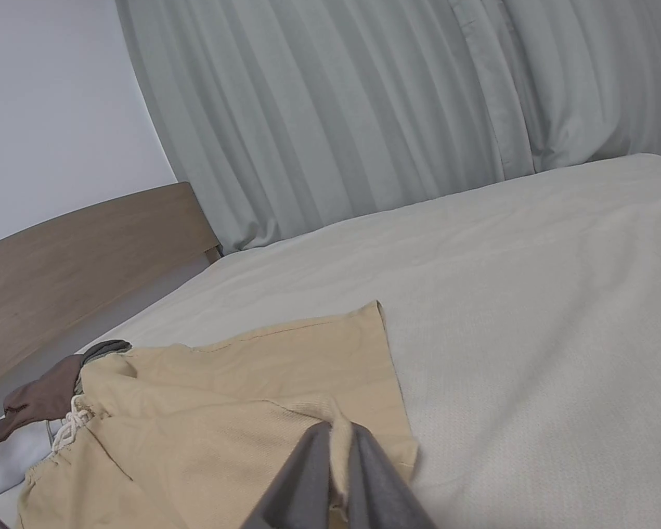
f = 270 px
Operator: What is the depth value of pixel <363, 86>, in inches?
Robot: 35.9 inches
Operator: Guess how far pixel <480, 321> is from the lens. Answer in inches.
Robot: 8.6 inches
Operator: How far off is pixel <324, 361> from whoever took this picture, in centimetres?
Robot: 22.6 centimetres
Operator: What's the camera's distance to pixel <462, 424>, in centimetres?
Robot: 13.2 centimetres
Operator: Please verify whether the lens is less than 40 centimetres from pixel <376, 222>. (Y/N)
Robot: N
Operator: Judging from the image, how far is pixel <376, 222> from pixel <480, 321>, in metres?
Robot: 0.673 metres
